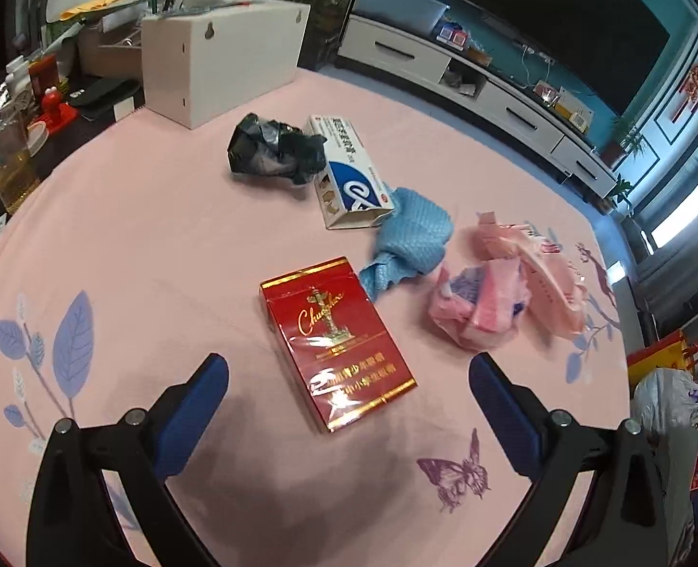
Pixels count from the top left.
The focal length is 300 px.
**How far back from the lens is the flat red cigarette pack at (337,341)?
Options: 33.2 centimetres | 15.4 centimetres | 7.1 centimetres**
15.4 centimetres

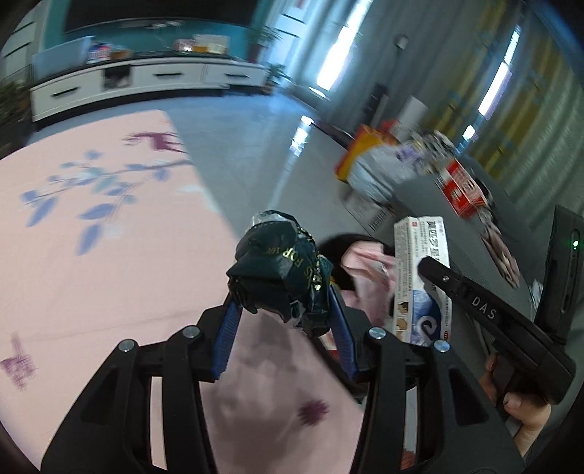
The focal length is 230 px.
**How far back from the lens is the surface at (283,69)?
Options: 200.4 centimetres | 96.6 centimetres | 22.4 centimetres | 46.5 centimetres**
200.4 centimetres

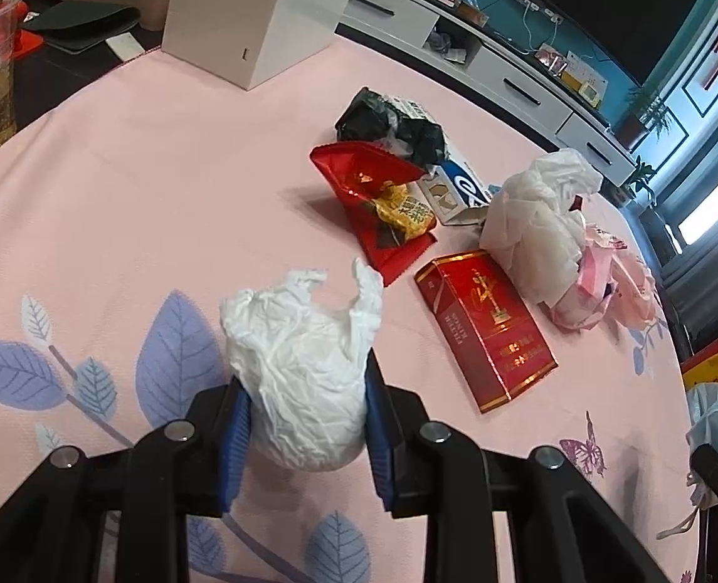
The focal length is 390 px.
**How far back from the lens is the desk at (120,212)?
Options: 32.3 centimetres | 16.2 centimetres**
16.2 centimetres

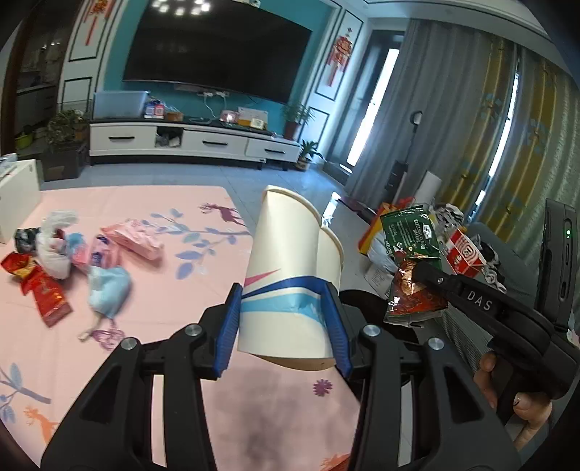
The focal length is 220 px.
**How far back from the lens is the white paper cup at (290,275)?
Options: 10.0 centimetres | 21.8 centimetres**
10.0 centimetres

